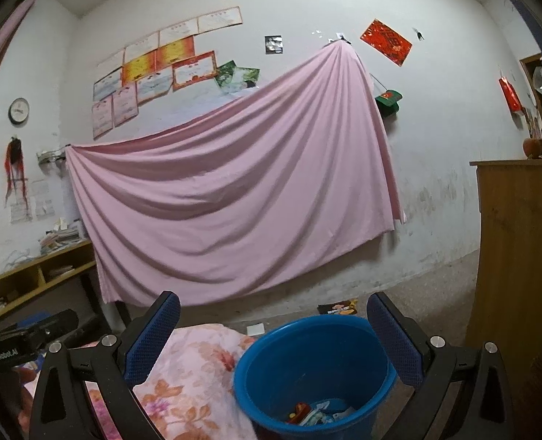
How far into the scene is the bucket at (309, 356), counting from the camera, in m? A rough figure will do.
around 0.41 m
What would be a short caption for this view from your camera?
Pink cloth hung above a blue tub
Estimate the distance from the camera to the spot at pixel (251, 92). Answer in m. A rough figure will do.
around 1.05 m
Could you check if the spot at pixel (420, 251) is closer to the camera than 2 m?
yes
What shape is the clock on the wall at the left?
The clock is round.
Please compute the straight-line distance between the bucket at (309, 356) and the spot at pixel (251, 92). Answer in m. A rough figure will do.
around 1.17 m
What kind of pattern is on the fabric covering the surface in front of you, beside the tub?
A pink floral pattern
